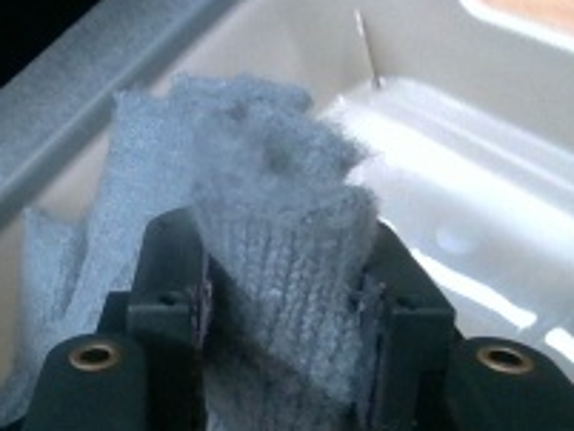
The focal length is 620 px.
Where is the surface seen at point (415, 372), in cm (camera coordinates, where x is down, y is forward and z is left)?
(2.0, 8.0, -1.6)

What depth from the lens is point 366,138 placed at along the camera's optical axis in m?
0.276

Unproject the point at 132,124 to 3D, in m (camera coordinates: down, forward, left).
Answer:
(-0.026, 0.177, 0.045)

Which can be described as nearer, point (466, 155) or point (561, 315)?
point (561, 315)

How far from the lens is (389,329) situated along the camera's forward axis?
0.079m

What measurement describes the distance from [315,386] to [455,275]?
156mm

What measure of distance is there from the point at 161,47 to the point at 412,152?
11.3 centimetres

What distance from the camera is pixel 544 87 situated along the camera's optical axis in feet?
0.762

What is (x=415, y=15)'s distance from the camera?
0.250m

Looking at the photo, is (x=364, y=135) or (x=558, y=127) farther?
(x=364, y=135)

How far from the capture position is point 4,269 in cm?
21.0

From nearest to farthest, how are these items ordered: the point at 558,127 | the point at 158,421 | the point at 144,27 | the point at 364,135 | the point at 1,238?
the point at 158,421, the point at 1,238, the point at 558,127, the point at 364,135, the point at 144,27

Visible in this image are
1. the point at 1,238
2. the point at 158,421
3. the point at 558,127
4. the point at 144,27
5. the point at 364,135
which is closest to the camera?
the point at 158,421

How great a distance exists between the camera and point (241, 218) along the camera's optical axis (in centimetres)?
9.2

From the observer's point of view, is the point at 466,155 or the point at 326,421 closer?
the point at 326,421

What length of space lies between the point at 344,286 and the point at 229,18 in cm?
16.5

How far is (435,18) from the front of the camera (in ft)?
0.800

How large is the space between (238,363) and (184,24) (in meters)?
0.158

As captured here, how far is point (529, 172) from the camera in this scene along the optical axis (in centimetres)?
24.9

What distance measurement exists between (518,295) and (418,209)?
49mm

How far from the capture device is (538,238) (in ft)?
0.771

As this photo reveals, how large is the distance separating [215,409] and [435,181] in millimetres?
180

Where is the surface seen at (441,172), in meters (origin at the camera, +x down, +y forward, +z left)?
(-0.017, 0.258, -0.060)
